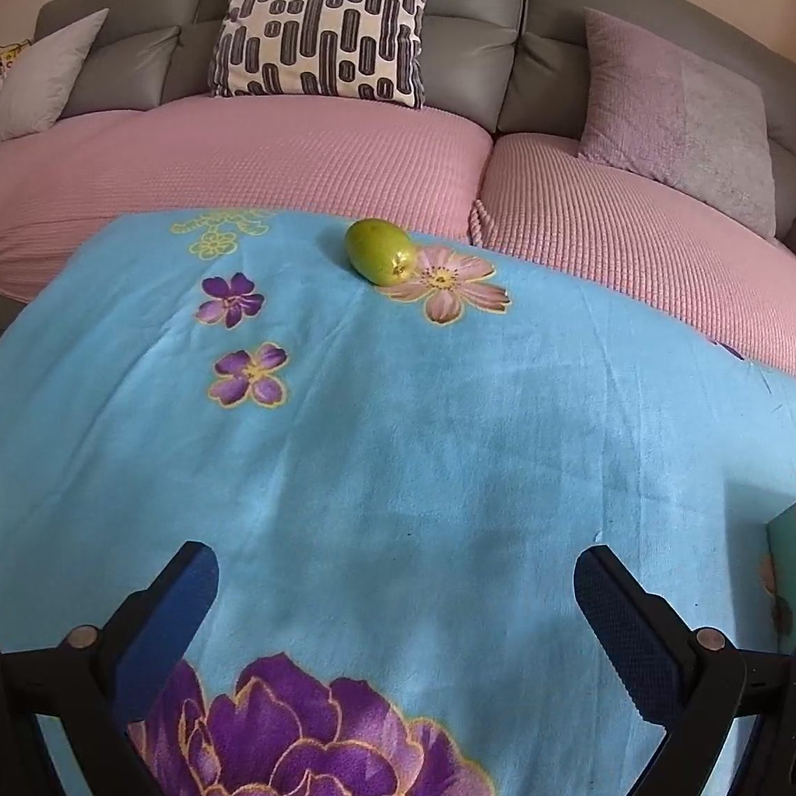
Going from the blue floral cloth at pixel 399,468 to the green fruit at pixel 383,253, what are the camera-frame left/right, up/down and forward/back distances?
1: left 0.8 centimetres, then down 12.2 centimetres, then forward 5.9 centimetres 2: left 0.8 centimetres, then up 12.2 centimetres, then forward 5.9 centimetres
2
is the green fruit at pixel 383,253 less than 2 centimetres across
1: Yes 2: No
2
